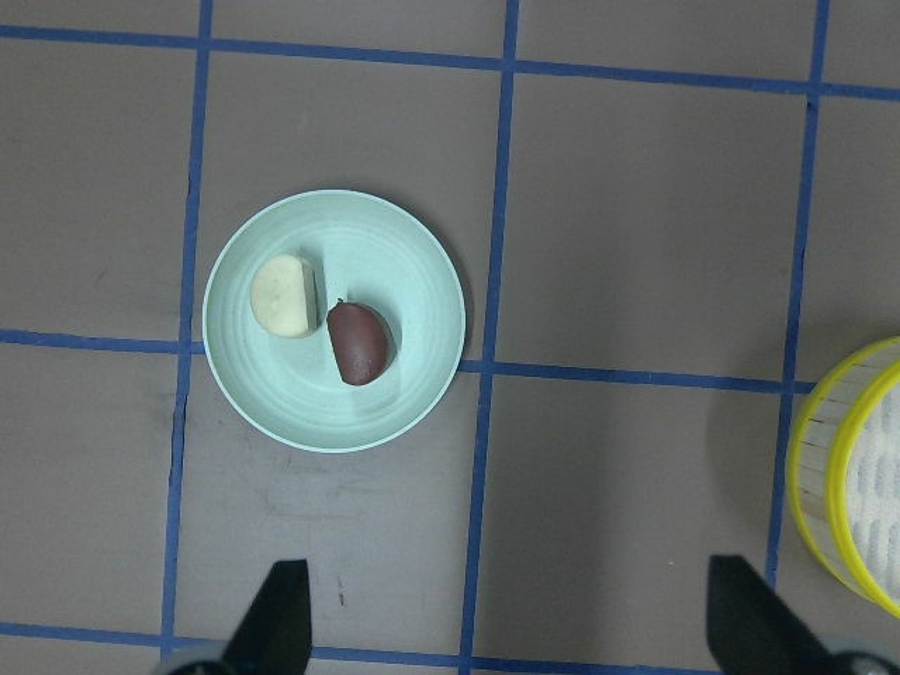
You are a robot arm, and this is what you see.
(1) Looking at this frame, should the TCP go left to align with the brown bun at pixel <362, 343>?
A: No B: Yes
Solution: B
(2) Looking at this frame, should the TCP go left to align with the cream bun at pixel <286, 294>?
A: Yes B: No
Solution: A
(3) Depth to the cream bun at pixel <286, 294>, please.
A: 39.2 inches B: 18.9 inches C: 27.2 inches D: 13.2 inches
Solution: B
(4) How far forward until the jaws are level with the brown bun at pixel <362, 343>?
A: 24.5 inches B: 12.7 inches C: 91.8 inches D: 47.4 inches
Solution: B
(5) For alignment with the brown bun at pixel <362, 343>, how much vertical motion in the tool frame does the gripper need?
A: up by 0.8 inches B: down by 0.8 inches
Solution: A
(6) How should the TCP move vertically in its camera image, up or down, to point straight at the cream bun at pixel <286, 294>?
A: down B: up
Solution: B
